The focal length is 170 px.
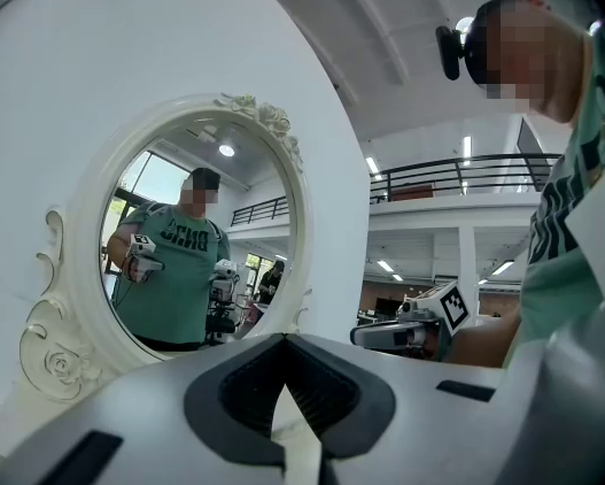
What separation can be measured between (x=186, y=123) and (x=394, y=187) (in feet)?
11.784

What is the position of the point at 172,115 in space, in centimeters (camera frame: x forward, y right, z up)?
(21.8, -22.4, 22.7)

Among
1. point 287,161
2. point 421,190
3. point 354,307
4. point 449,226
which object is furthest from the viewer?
point 421,190

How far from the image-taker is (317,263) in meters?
0.559

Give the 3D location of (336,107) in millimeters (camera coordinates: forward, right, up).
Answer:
(817, 199, 745)

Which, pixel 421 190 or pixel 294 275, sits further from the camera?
pixel 421 190

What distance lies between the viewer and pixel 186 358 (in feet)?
0.205

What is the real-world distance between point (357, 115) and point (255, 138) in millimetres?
4704

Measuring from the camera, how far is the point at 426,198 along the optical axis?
2.478 meters

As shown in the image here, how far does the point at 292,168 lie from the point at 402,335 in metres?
0.461

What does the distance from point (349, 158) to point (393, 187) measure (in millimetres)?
2731

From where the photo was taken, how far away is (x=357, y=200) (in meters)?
0.931

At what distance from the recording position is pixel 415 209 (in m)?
2.559

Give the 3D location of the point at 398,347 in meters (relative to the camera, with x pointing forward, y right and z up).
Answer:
(0.210, 0.140, -0.149)

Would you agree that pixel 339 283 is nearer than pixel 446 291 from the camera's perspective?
No

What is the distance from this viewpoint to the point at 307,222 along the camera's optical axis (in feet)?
1.665

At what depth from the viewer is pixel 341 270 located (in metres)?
0.722

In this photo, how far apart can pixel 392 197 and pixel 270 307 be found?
3.412 meters

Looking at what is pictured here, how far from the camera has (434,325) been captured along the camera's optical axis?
8.35 inches

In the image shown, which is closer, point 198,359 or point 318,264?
point 198,359

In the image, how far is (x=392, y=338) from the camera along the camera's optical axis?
0.212m

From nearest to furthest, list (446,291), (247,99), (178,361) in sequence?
(178,361), (446,291), (247,99)

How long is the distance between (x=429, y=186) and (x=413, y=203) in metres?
0.763
